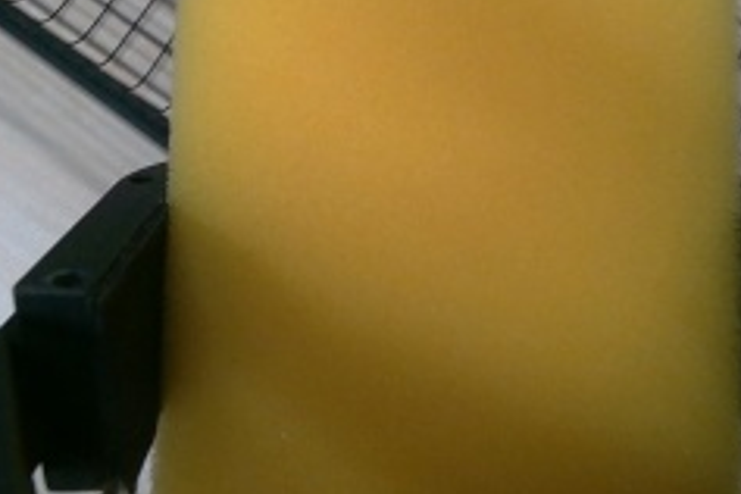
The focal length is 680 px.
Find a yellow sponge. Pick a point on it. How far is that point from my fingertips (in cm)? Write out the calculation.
Where the fingertips would meet: pixel (421, 189), depth ≈ 11.2 cm
Yellow sponge: pixel (454, 320), depth ≈ 7.6 cm
Ahead = object depth - fingertip depth = 7.6 - 11.2 = -3.6 cm
Right of the fingertips ≈ 0.1 cm
Down from the fingertips ≈ 1.2 cm
Distance = √(ahead² + right² + down²) = √((-3.6)² + 0.1² + 1.2²) = 3.8 cm
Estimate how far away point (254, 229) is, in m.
0.077
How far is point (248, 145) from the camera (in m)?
0.077
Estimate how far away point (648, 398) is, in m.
0.075
